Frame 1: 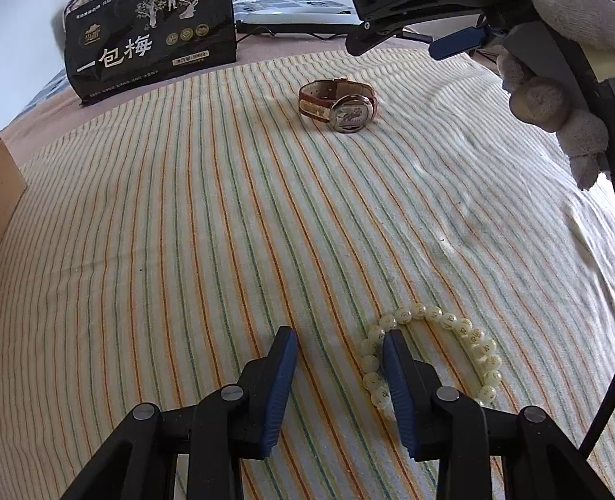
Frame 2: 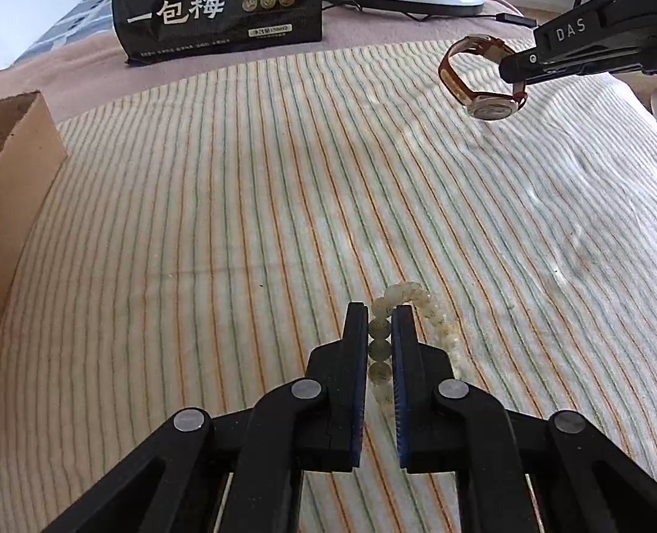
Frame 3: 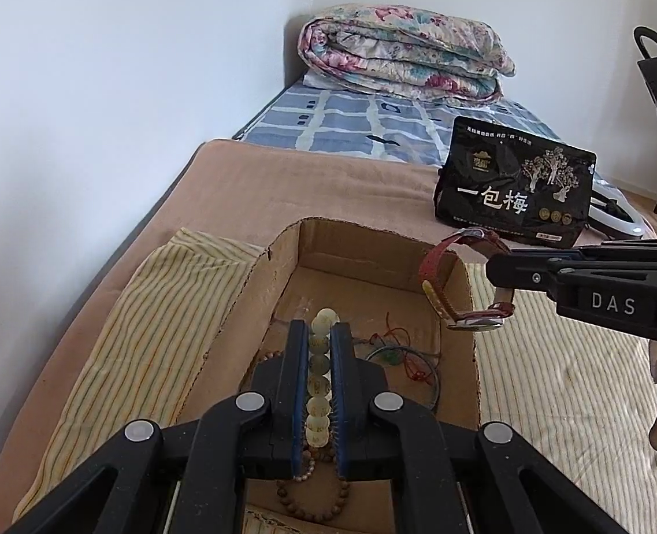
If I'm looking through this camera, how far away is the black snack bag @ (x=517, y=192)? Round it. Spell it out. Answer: forty-four centimetres
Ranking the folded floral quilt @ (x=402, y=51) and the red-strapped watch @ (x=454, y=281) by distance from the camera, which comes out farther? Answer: the folded floral quilt
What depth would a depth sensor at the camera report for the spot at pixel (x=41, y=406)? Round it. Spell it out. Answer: twenty-one centimetres
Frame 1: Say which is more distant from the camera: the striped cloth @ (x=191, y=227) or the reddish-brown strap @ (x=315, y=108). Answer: the reddish-brown strap
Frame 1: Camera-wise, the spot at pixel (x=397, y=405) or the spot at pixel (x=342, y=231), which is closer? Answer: the spot at pixel (x=397, y=405)
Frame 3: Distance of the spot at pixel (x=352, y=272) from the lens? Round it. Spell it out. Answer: thirty-six centimetres
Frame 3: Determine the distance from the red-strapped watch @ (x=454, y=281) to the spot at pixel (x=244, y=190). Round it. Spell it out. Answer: thirty-two centimetres
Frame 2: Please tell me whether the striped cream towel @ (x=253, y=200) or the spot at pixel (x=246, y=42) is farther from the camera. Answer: the spot at pixel (x=246, y=42)
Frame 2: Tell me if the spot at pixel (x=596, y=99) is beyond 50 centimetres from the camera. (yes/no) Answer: no
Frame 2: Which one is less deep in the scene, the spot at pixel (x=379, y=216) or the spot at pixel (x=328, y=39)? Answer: the spot at pixel (x=379, y=216)
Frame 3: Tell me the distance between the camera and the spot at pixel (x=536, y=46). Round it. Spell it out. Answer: one hundred twenty-four centimetres
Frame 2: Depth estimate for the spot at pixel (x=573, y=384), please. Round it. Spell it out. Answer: fifteen centimetres
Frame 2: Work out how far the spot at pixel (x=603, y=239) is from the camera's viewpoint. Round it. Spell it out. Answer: twenty centimetres
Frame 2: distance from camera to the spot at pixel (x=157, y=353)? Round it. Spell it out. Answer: seventeen centimetres
